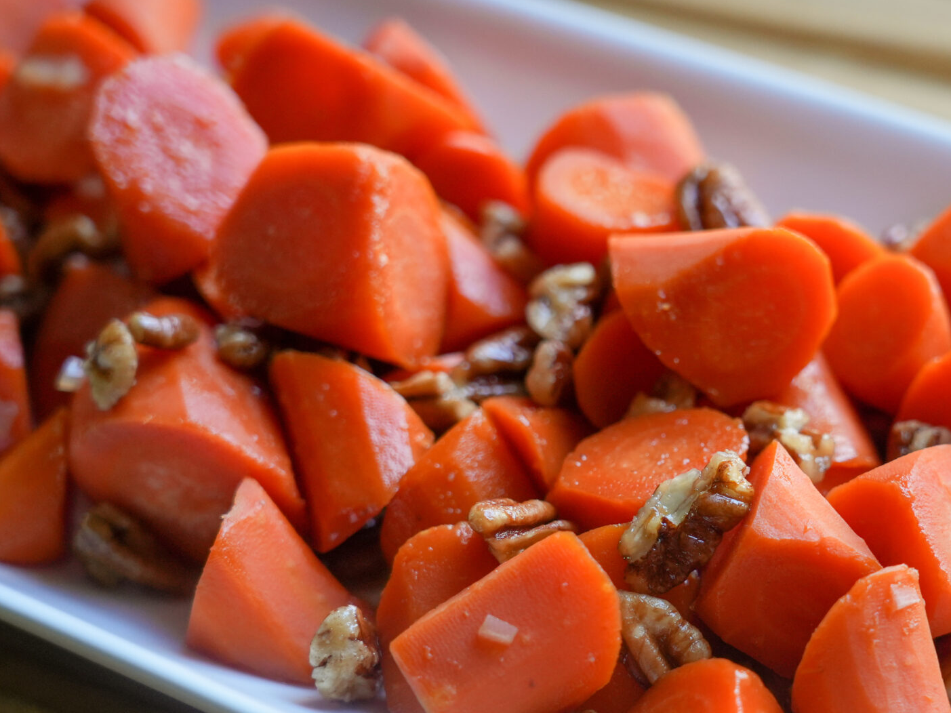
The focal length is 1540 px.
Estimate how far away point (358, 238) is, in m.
0.24
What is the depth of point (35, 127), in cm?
28.4
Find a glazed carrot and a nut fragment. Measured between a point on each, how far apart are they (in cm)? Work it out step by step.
Glazed carrot: pixel (182, 441), depth: about 22.8 cm
Nut fragment: pixel (685, 522), depth: about 21.1 cm
Gap in the image plane: about 7.6 cm
Depth gap = 22.8 - 21.1 = 1.7 cm
Total distance = sqrt(gap in the image plane^2 + depth gap^2) = sqrt(7.6^2 + 1.7^2) = 7.8 cm
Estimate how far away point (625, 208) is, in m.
0.26
